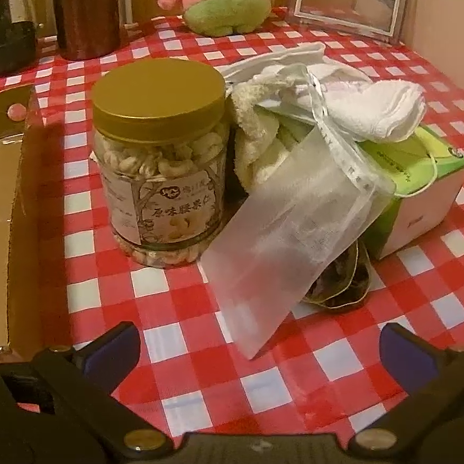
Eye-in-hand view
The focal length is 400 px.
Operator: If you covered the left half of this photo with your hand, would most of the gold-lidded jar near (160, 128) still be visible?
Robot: No.
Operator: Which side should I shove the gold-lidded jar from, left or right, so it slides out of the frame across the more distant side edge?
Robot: Left.
